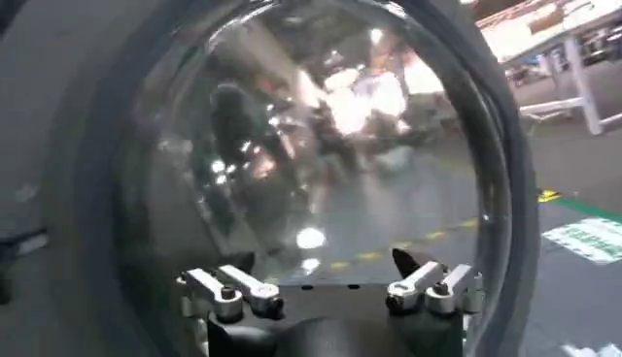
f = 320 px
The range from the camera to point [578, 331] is 753 mm.
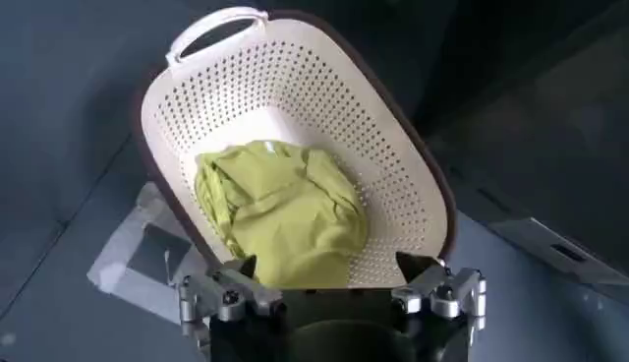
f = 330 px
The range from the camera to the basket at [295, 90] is 532 mm.
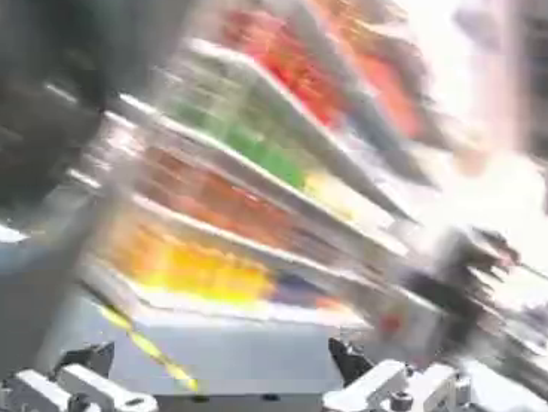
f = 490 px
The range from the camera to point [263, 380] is 1929 mm.
